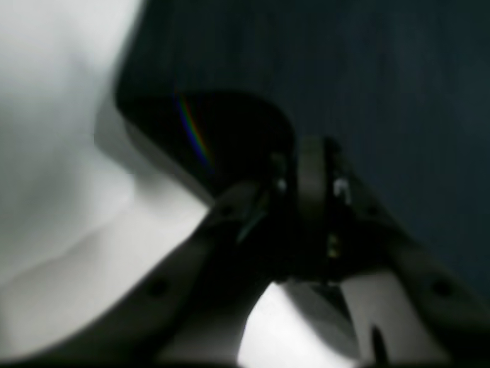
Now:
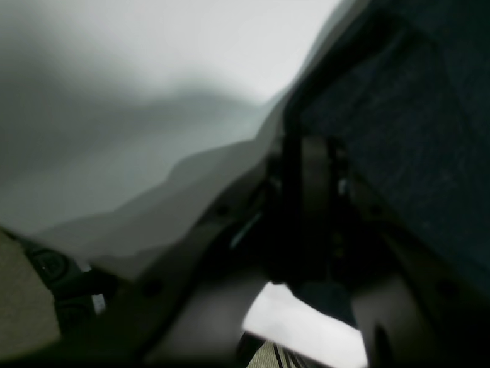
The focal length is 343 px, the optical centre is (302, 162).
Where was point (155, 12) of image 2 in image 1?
out of view
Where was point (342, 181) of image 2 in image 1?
on the gripper
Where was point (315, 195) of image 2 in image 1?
moved
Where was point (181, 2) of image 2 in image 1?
out of view
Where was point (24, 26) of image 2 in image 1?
out of view
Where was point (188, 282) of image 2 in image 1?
on the gripper
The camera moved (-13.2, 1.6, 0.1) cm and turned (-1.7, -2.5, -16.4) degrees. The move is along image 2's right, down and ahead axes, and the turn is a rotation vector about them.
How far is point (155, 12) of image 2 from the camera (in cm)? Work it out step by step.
In image 1: out of view, so can't triangulate
Estimated depth: about 11.1 cm
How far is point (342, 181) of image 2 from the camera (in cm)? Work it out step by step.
In image 1: it moves with the camera, so can't triangulate
Estimated depth: about 9.6 cm
